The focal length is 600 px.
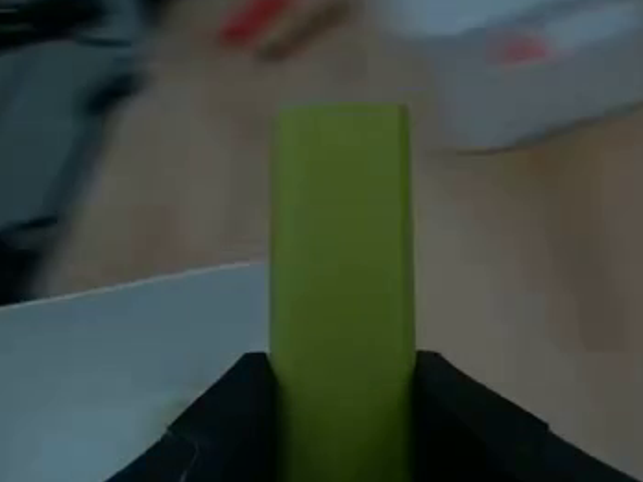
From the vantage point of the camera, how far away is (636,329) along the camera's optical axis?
25.0cm

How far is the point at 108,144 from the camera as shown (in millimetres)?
485

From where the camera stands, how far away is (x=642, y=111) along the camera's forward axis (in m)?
0.326

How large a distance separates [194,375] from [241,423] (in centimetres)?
21.5

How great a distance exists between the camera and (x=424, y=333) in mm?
281

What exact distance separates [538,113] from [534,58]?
0.035 metres

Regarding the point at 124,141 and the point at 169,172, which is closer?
the point at 169,172

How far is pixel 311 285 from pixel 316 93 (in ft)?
1.171

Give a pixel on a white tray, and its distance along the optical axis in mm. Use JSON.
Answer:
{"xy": [39, 399], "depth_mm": 297}

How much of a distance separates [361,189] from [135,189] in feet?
1.185

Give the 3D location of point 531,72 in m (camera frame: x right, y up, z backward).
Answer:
(0.101, 0.081, -0.302)

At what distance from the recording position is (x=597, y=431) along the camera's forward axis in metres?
0.229

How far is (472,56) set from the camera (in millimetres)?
291

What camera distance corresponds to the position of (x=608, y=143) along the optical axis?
1.048 ft

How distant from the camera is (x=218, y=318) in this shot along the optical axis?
0.806 feet

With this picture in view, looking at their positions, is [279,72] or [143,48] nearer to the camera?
[279,72]

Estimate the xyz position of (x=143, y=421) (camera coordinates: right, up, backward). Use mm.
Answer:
(-90, -91, -292)

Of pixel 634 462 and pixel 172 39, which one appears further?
pixel 172 39
